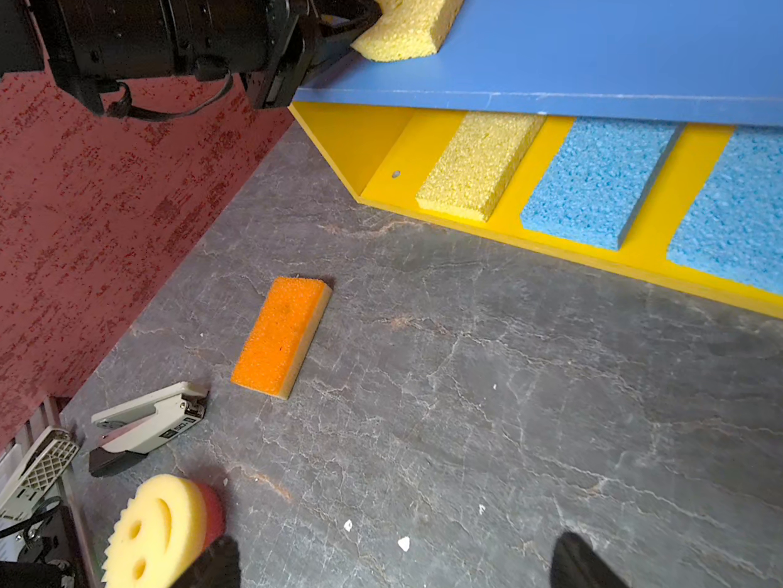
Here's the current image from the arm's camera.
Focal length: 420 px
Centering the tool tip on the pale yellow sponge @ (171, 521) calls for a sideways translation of 7.1 inches left.
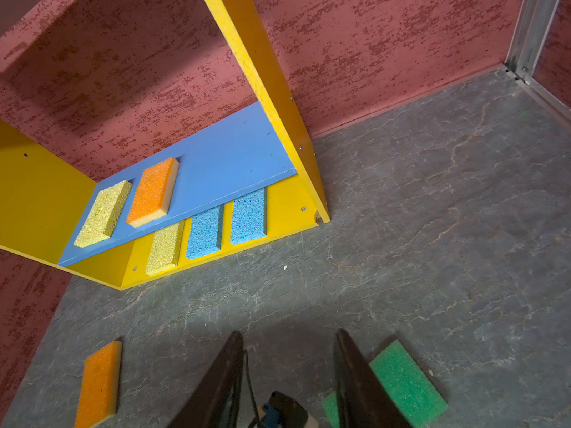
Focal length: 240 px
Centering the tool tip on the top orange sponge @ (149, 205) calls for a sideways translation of 8.6 inches left.
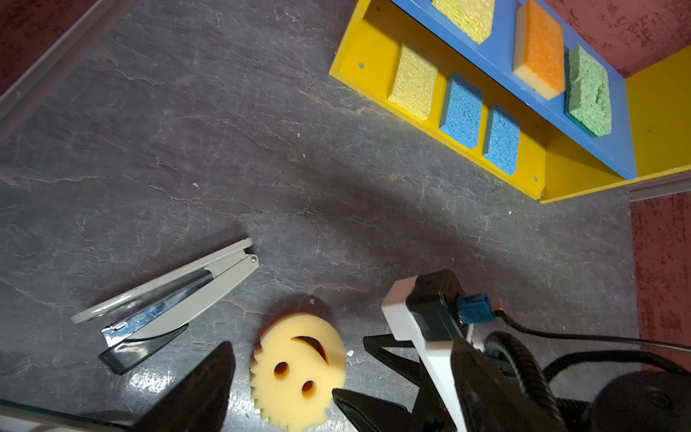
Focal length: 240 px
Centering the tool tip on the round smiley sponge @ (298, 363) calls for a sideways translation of 1.8 inches left.
